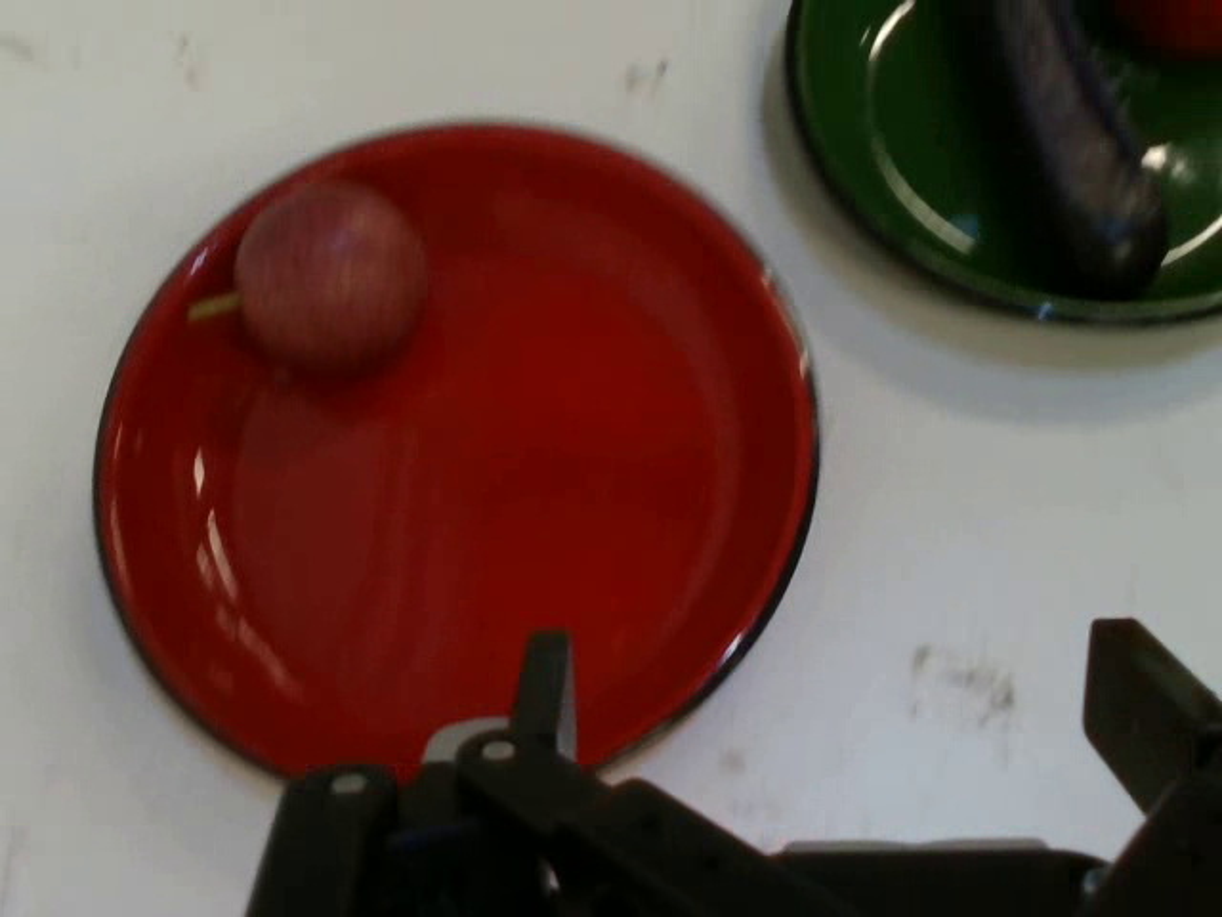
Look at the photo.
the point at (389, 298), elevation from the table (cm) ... 4.0
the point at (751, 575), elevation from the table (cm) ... 2.6
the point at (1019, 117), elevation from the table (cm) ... 3.4
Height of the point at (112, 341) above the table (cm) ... 0.0
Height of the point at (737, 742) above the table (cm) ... 0.0
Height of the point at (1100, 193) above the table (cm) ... 4.0
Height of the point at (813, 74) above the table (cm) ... 2.8
